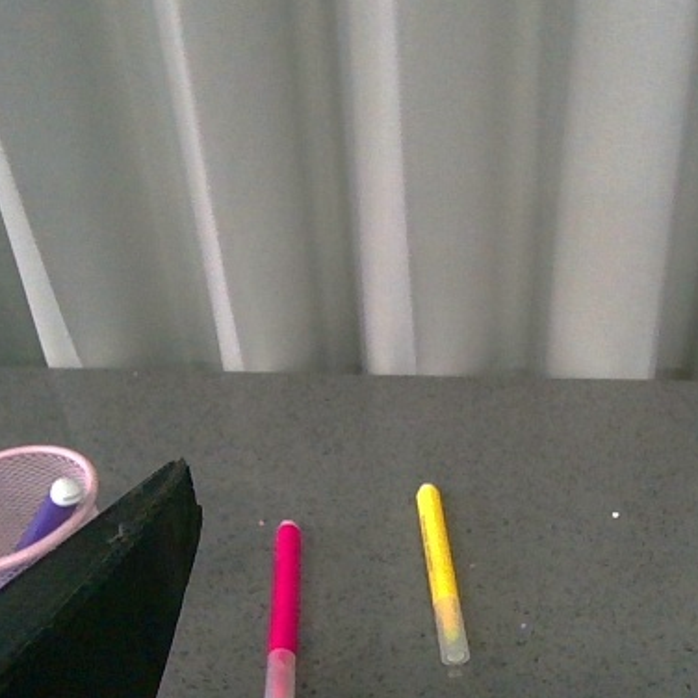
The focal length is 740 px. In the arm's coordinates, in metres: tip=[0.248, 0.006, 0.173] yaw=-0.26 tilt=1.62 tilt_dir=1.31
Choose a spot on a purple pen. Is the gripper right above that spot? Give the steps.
Purple pen: at (65, 492)
Spot straight below the gripper: below the image
Gap right in the image ≈ -0.196 m
Gap up in the image ≈ 0.211 m
Image right, in the arm's axes = (cos(yaw), sin(yaw)) = (cos(-0.26), sin(-0.26)) = (0.966, -0.257)
Image up, in the arm's axes = (-sin(yaw), cos(yaw)) = (0.257, 0.966)
Move = gap right × image right + gap up × image up = -0.196 × (0.966, -0.257) + 0.211 × (0.257, 0.966) = (-0.135, 0.254) m
Goal = tip + move = (0.248, 0.006) + (-0.135, 0.254) = (0.113, 0.260) m
Distance to move = √((-0.135)² + 0.254²) = 0.288 m
Lined up (within 0.02 m)? 0.288 ≥ 0.02, so no
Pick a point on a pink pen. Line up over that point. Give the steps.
Pink pen: at (284, 600)
Spot straight below the gripper: below the image
Gap right in the image ≈ -0.098 m
Gap up in the image ≈ 0.226 m
Image right, in the arm's axes = (cos(yaw), sin(yaw)) = (cos(-0.26), sin(-0.26)) = (0.966, -0.257)
Image up, in the arm's axes = (-sin(yaw), cos(yaw)) = (0.257, 0.966)
Move = gap right × image right + gap up × image up = -0.098 × (0.966, -0.257) + 0.226 × (0.257, 0.966) = (-0.037, 0.244) m
Goal = tip + move = (0.248, 0.006) + (-0.037, 0.244) = (0.211, 0.250) m
Distance to move = √((-0.037)² + 0.244²) = 0.247 m
Lined up before moving (within 0.02 m)? 0.247 ≥ 0.02, so no
